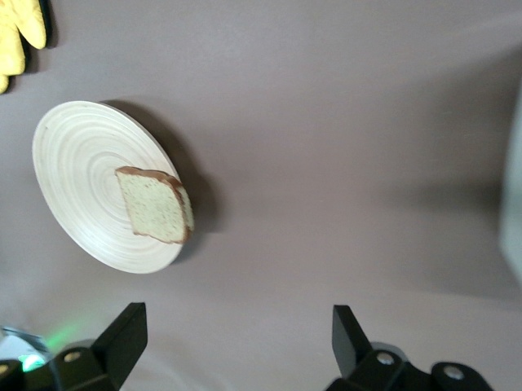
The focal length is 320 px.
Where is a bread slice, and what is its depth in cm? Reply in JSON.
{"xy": [155, 195], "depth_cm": 44.9}
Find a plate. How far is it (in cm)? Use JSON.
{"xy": [84, 140], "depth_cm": 49.6}
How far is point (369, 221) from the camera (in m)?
0.407
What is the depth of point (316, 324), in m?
0.510
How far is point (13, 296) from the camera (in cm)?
85.3
